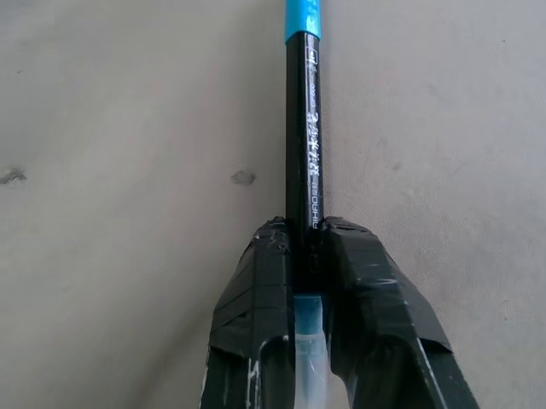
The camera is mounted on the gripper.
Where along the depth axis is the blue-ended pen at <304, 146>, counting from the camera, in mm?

99 millimeters

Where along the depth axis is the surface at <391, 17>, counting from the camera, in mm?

122 millimeters

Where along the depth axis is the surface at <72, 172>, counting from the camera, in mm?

111 millimeters

